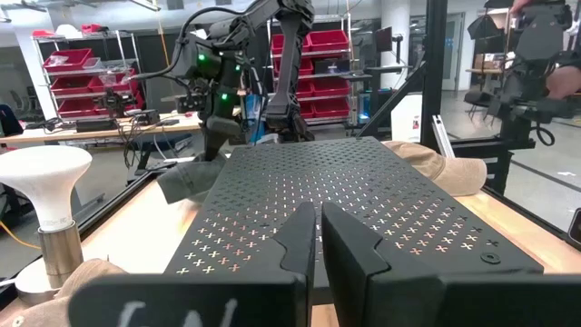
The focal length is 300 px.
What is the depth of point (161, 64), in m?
4.907
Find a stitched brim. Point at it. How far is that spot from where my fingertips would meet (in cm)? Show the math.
Where the fingertips would meet: pixel (320, 218), depth ≈ 11.0 cm
Stitched brim: pixel (460, 180), depth ≈ 55.5 cm
Ahead = object depth - fingertip depth = 55.5 - 11.0 = 44.5 cm
Right of the fingertips ≈ 30.8 cm
Down from the fingertips ≈ 0.7 cm
Straight-line distance = √(ahead² + right² + down²) = √(44.5² + 30.8² + 0.7²) = 54.1 cm
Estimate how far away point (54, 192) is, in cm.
34.3
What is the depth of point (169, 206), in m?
0.610
